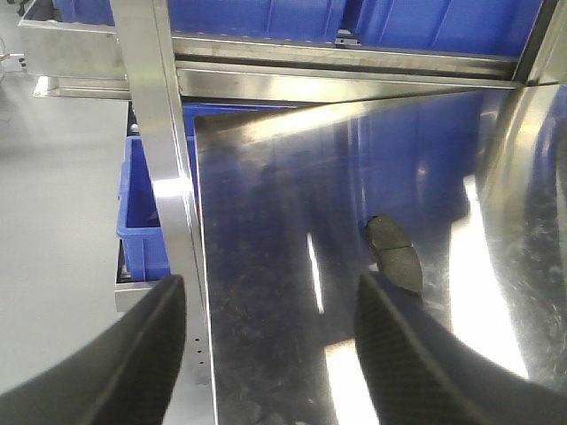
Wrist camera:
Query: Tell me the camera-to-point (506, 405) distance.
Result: 64 millimeters
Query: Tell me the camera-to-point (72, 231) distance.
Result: 1420 millimeters
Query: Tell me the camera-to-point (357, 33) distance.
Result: 750 millimeters
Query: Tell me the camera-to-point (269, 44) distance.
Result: 648 millimeters
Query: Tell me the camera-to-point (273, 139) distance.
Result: 597 millimeters
